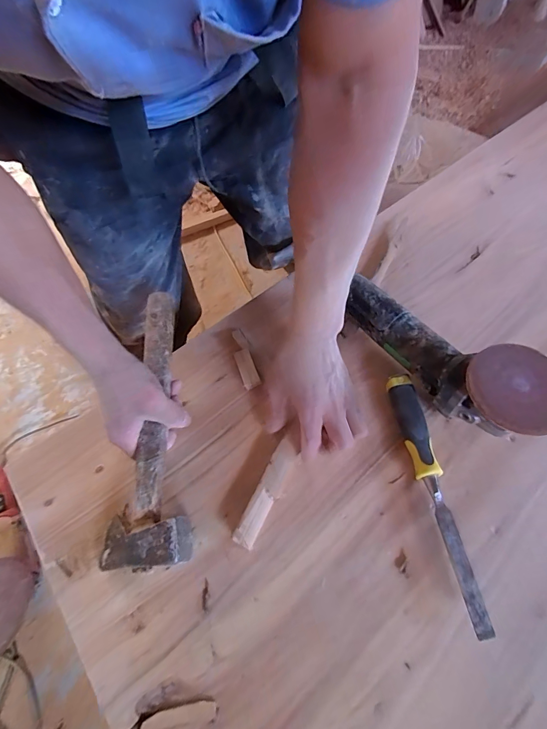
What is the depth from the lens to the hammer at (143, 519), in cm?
42.2
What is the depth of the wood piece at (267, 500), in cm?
39.4
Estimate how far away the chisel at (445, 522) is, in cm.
38.2
